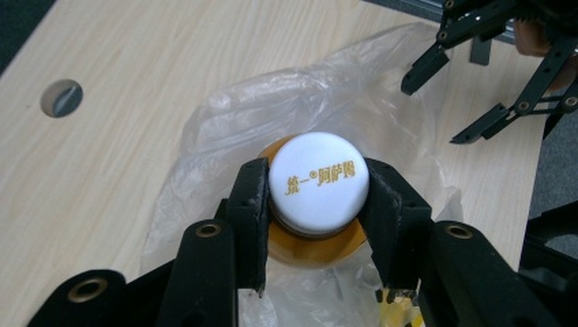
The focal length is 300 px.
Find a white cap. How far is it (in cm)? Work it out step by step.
Location: (318, 172)
Edges: (311, 132), (327, 233)
Span in pixels = √((327 - 311)² + (233 - 132)²) = 102 px
True span ≈ 3.2 cm
Depth = focal length · true span / span in pixels = 300 · 3.2 / 102 = 9.4 cm
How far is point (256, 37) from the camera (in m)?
0.354
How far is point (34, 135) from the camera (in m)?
0.327
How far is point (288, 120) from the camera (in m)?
0.271
